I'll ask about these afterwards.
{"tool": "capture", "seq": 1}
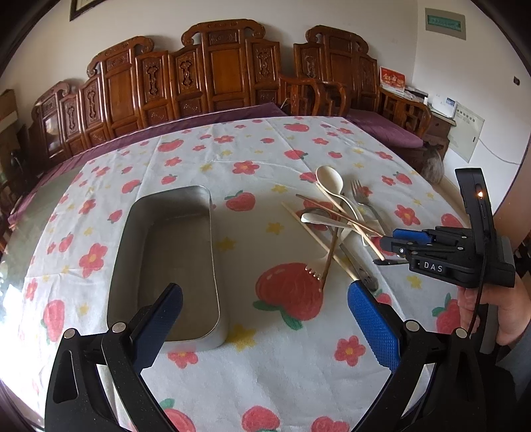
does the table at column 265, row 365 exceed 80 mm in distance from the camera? yep
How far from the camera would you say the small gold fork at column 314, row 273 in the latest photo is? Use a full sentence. The range from the camera to the small gold fork at column 314, row 273 in the latest photo is 244 mm.
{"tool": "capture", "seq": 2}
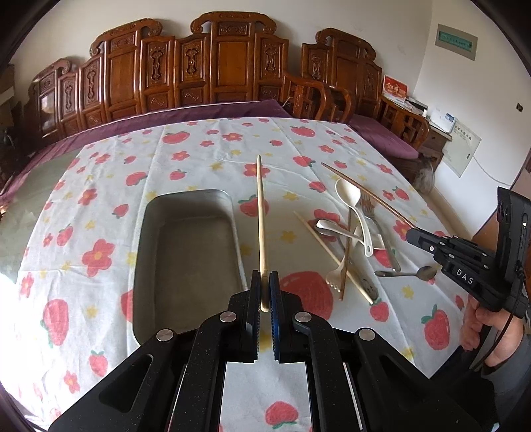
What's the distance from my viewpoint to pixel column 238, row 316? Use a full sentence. In this image, the depth of pixel column 238, row 316 is roughly 78 mm.
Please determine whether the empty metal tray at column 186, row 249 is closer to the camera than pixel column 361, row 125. yep
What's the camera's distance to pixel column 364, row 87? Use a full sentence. Pixel column 364, row 87 has a depth from the camera of 1157 mm.
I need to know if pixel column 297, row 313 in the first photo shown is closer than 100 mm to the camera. nope
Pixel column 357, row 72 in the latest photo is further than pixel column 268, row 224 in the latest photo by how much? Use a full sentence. Behind pixel column 268, row 224 in the latest photo, at a greater camera distance, sits pixel column 357, row 72 in the latest photo, by 759 mm.
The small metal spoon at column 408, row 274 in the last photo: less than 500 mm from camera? yep
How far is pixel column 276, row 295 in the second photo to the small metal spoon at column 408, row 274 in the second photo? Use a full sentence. Going straight from pixel column 276, row 295 in the second photo to the small metal spoon at column 408, row 274 in the second photo covers 315 mm.
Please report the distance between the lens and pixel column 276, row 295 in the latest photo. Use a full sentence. The camera sees pixel column 276, row 295 in the latest photo at a depth of 91 mm.
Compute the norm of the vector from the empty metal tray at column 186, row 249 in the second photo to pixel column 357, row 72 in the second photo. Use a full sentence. The actual distance between the empty metal tray at column 186, row 249 in the second photo and pixel column 357, row 72 in the second photo is close to 1631 mm.
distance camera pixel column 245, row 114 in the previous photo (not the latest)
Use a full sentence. From where the picture was taken, pixel column 245, row 114 in the previous photo (not the latest) is about 988 mm away.
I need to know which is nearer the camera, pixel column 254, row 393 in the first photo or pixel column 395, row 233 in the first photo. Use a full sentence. Of pixel column 395, row 233 in the first photo and pixel column 254, row 393 in the first photo, the one nearer the lens is pixel column 254, row 393 in the first photo.
